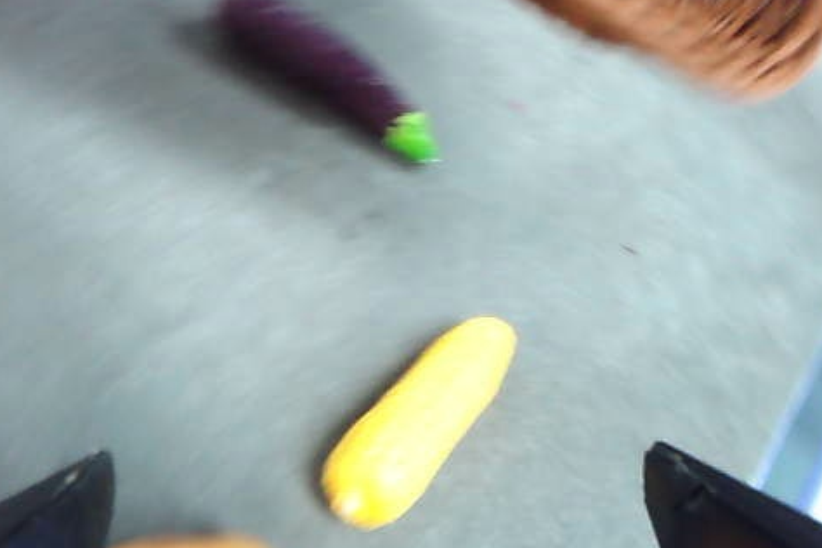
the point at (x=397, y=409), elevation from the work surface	3.6 cm
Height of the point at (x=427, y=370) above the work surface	3.3 cm
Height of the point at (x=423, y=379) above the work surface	3.4 cm
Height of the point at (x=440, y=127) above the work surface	0.0 cm
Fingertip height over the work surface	21.8 cm
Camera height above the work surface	33.8 cm
